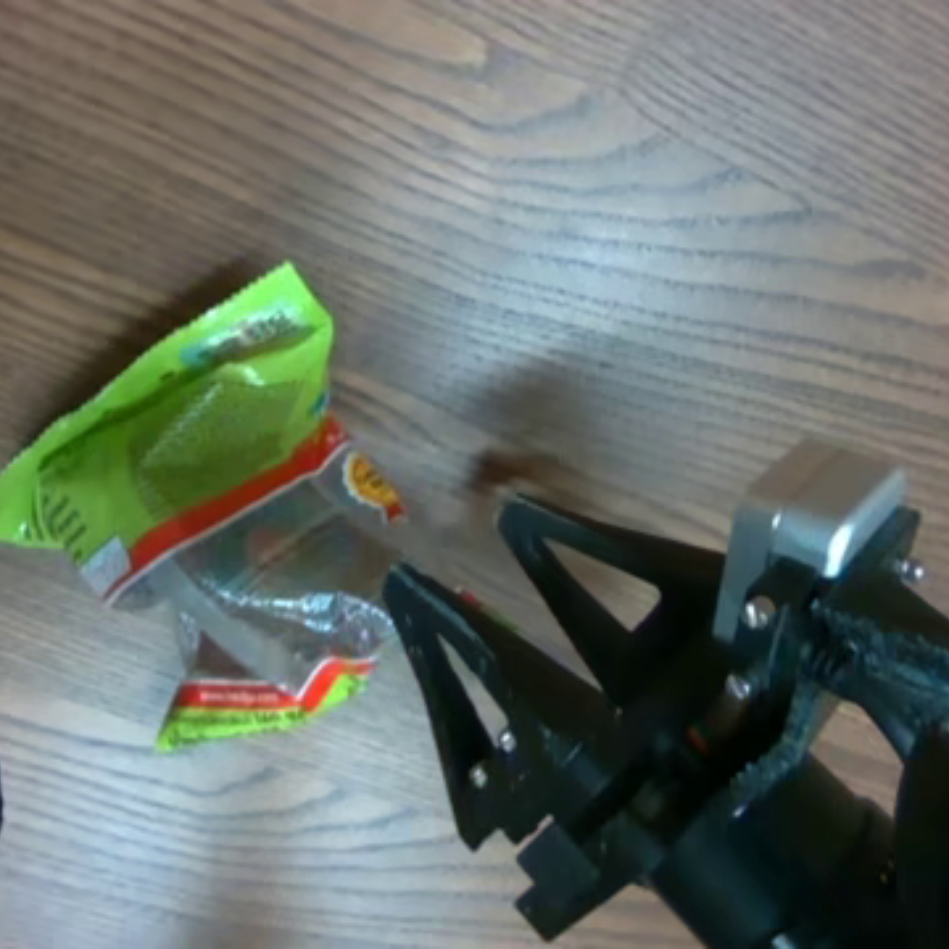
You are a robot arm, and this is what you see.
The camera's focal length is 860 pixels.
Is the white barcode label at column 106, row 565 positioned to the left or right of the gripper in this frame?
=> left
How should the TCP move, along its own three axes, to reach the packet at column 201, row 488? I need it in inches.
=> left by 2.9 inches, down by 2.0 inches, forward by 6.7 inches
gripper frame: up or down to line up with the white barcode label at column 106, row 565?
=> down
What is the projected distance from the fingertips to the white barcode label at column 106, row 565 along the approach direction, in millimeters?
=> 154 millimeters
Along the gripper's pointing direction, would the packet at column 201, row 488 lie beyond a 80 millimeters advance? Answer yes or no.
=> yes
